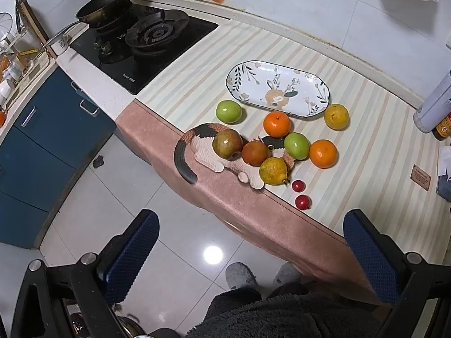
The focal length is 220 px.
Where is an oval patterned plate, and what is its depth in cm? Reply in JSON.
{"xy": [268, 85], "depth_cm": 60.0}
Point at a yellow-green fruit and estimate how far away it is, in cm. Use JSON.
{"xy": [272, 169], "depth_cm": 44.4}
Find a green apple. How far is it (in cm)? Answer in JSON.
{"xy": [296, 145], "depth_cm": 47.7}
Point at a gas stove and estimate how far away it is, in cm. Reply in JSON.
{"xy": [134, 46], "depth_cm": 64.1}
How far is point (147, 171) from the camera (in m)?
1.329
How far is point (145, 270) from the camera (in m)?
1.043
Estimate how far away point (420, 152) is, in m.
0.513
